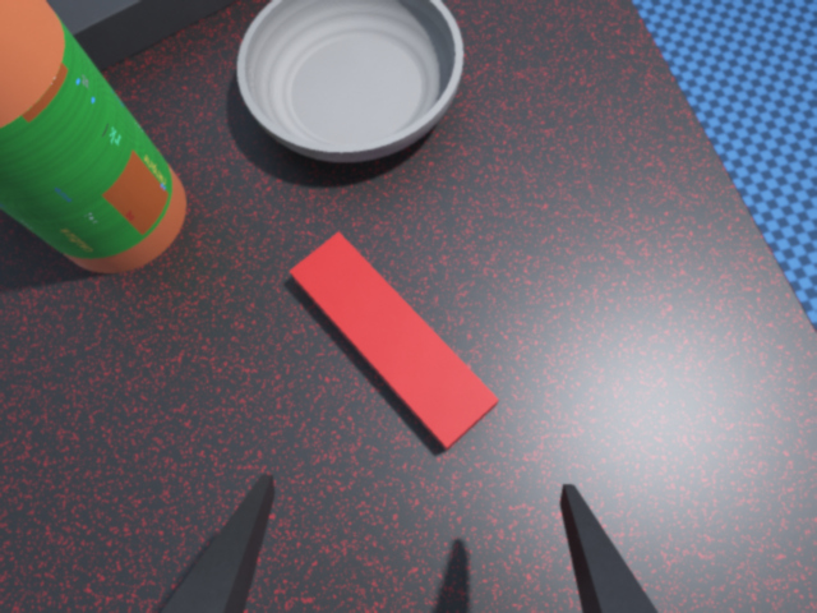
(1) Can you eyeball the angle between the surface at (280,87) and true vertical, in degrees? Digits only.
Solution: 58
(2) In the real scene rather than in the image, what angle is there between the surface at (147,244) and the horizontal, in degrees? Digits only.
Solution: 90
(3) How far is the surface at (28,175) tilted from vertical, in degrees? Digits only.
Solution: 0
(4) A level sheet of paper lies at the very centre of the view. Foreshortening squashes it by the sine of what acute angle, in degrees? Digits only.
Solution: 69
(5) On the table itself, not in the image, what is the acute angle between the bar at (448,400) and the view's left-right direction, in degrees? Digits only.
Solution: 49
